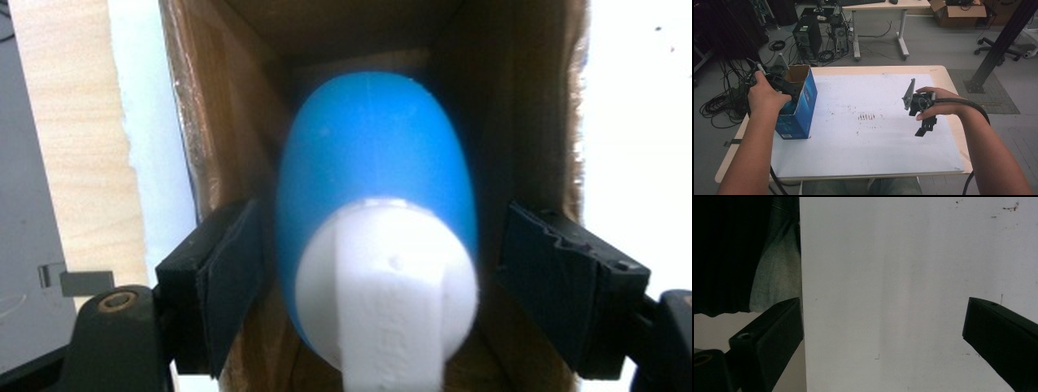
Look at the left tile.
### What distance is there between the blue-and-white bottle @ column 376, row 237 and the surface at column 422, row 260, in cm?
0.9 cm

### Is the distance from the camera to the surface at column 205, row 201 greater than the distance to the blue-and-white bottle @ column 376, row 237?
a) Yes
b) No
a) Yes

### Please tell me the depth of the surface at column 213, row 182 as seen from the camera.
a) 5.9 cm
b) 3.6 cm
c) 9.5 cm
c) 9.5 cm

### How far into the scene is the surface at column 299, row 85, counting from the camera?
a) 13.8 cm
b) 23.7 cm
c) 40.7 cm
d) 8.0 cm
b) 23.7 cm

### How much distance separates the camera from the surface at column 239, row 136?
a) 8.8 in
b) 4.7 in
b) 4.7 in

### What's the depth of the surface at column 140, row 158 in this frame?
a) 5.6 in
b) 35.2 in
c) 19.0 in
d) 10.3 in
d) 10.3 in

